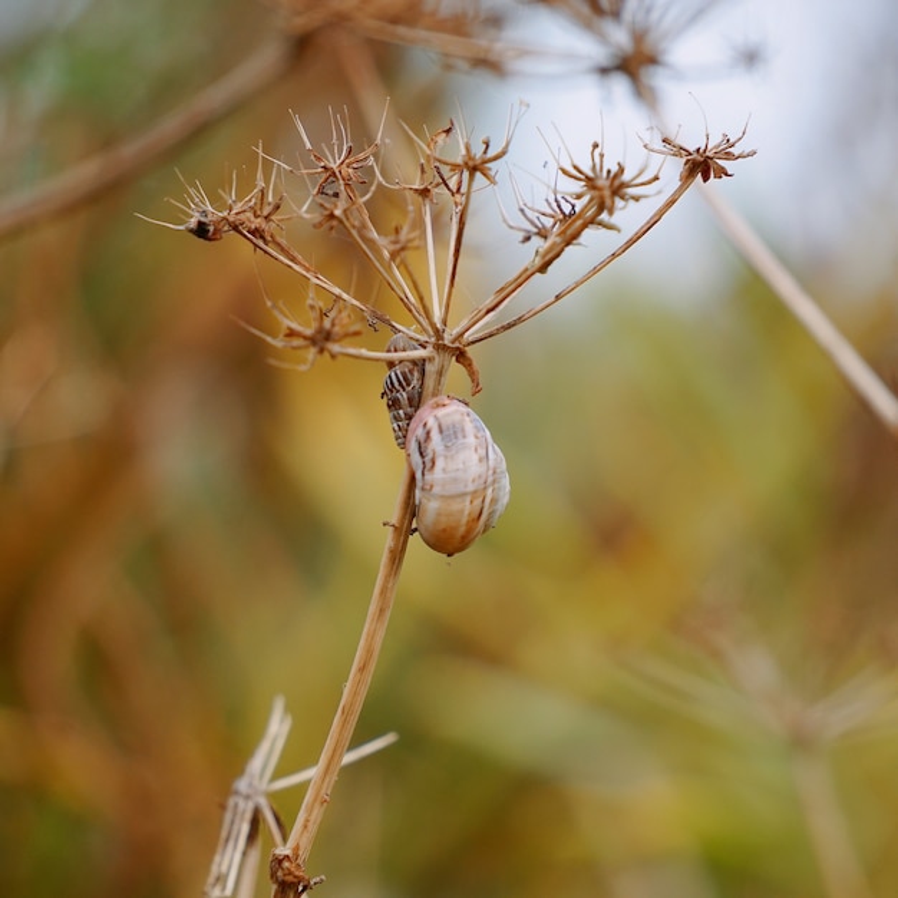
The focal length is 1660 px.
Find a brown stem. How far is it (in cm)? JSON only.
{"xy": [356, 679], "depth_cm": 17.5}
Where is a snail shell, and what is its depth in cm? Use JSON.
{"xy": [455, 475], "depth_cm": 18.1}
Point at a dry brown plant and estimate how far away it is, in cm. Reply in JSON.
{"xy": [419, 300], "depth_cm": 19.2}
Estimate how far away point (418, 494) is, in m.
0.18
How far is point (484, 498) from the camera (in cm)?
18.7
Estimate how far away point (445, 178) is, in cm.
19.8
